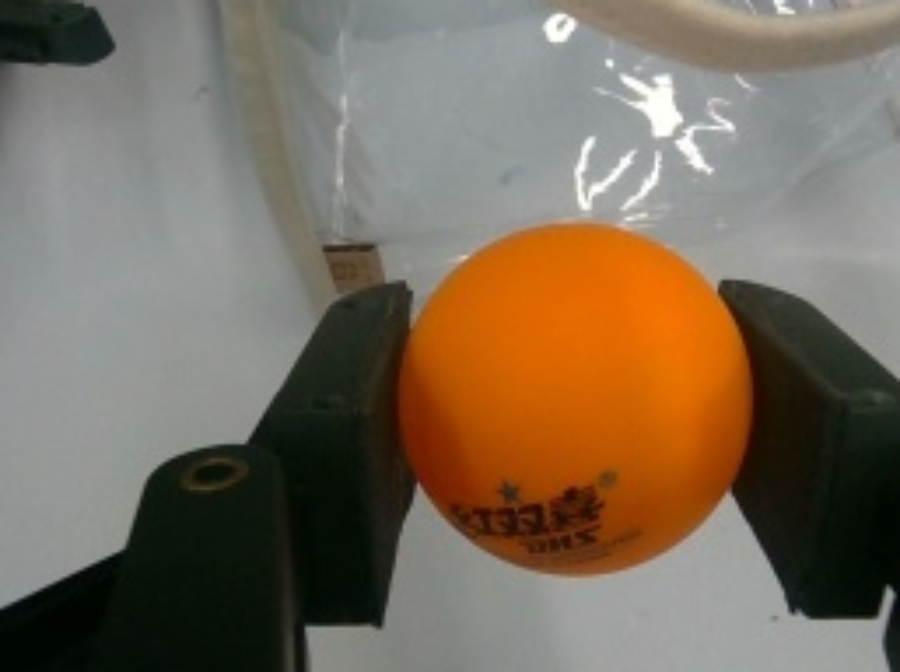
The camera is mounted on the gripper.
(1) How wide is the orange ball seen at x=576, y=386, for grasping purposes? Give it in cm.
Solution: 4.2
